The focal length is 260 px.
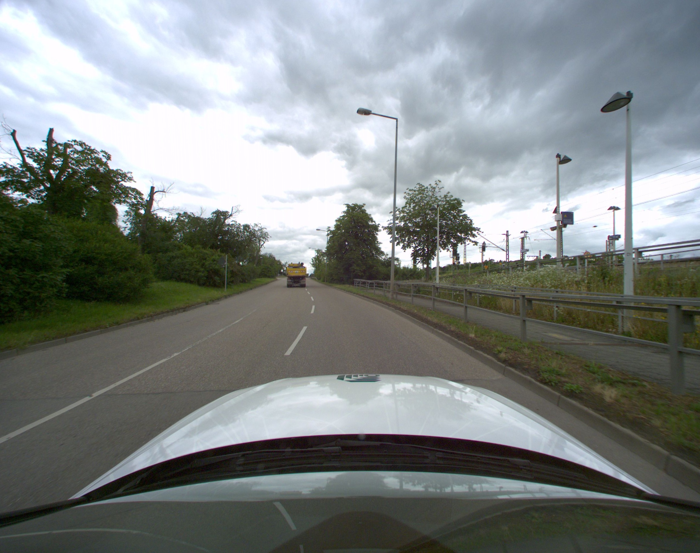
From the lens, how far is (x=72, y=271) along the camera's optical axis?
26.0 ft

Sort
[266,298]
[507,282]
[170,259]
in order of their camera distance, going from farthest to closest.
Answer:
[170,259], [266,298], [507,282]

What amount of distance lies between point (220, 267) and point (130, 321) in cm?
1495

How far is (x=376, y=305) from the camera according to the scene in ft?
45.1

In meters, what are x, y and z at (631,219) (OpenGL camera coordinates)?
(6.86, 1.35, -6.50)

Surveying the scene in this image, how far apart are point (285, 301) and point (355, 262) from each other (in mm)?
17625

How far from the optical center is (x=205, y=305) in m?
15.0

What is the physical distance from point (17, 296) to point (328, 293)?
18113mm

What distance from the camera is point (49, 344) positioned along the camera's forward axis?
621 cm

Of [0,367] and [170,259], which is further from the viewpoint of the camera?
[170,259]

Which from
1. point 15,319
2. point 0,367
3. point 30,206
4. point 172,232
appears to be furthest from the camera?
point 172,232

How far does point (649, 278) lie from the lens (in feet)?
22.4

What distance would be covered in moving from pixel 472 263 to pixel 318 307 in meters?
39.0

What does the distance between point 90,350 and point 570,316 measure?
42.0 ft

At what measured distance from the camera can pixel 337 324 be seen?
8469 millimetres

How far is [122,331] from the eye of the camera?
798cm

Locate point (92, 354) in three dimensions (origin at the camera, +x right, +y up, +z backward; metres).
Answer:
(-5.60, -1.68, -5.59)

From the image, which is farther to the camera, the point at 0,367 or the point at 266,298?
the point at 266,298

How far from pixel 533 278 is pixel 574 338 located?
557 centimetres

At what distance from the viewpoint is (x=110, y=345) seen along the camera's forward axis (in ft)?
21.0

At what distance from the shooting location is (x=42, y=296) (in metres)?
7.27

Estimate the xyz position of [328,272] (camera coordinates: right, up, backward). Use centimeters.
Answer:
(-431, 49, -4337)

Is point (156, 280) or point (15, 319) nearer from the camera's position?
point (15, 319)
